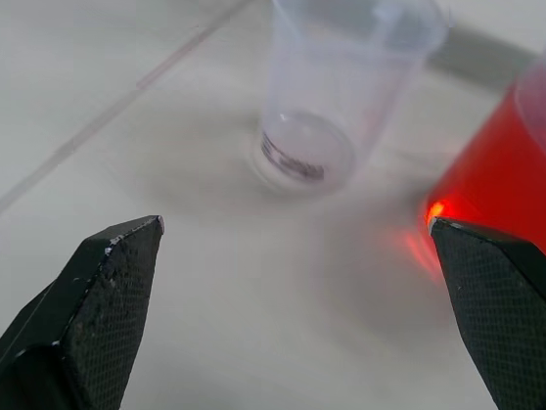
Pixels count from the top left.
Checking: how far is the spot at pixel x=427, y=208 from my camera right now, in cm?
The camera is 21.0 centimeters from the spot at pixel x=427, y=208.
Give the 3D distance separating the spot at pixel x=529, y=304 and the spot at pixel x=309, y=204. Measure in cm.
14.7 centimeters or so.
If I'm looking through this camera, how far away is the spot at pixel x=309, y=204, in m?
0.210 meters or so.
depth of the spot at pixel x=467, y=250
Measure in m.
About 0.087 meters from the camera.
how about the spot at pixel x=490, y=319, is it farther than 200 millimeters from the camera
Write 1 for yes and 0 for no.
0
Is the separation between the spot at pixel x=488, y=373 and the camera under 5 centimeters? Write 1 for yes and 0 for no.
0
